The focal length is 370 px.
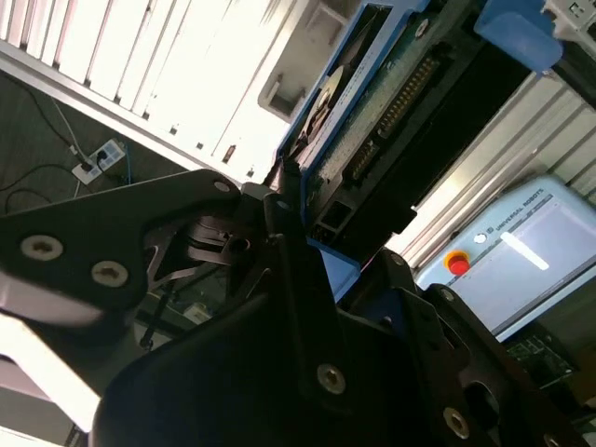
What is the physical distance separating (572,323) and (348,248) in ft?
7.34

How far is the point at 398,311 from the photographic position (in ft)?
0.32

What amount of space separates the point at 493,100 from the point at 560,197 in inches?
20.32

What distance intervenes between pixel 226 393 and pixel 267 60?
1.502ft

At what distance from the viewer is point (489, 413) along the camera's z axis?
3.68 inches

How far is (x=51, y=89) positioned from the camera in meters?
0.47

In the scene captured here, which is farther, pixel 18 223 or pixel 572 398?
pixel 572 398

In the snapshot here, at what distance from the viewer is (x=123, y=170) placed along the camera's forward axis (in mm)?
1438

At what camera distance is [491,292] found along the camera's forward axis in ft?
1.99

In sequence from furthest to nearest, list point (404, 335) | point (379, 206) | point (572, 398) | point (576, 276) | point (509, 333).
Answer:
point (572, 398) → point (509, 333) → point (576, 276) → point (379, 206) → point (404, 335)

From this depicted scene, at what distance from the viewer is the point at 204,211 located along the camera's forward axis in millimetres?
99

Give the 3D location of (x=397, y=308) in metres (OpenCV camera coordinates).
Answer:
(0.027, 0.023, 0.099)

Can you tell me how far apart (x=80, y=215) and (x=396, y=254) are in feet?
0.32

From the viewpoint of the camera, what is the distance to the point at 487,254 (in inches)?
22.21

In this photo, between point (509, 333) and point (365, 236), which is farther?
point (509, 333)

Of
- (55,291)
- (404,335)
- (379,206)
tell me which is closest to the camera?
(55,291)

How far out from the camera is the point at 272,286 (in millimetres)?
86

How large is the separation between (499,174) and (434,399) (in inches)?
21.32

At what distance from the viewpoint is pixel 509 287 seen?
598mm

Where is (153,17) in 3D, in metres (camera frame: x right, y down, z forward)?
(-0.170, -0.243, 0.435)

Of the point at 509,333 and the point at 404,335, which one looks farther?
the point at 509,333

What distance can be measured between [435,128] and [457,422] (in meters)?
0.07

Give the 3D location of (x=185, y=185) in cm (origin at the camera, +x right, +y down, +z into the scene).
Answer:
(-3.0, -1.0, 10.1)
